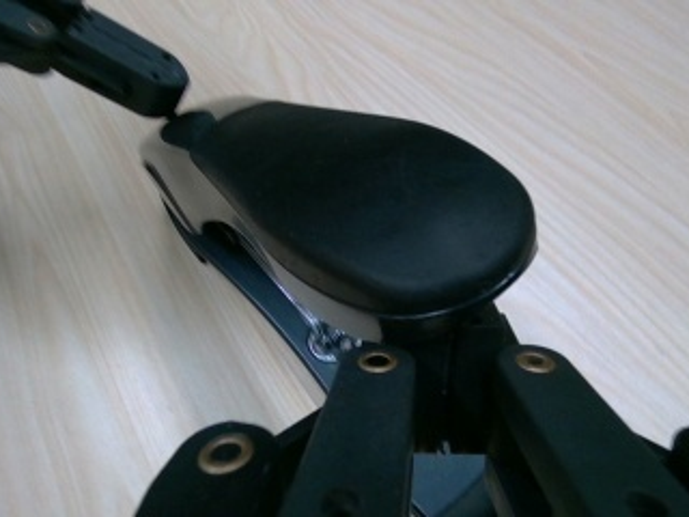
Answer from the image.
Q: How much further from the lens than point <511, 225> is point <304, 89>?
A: roughly 0.233 m
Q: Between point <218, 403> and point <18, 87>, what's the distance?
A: roughly 0.285 m
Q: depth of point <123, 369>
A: roughly 0.236 m
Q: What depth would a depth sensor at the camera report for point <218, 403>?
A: roughly 0.222 m
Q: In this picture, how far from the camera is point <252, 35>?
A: roughly 0.353 m
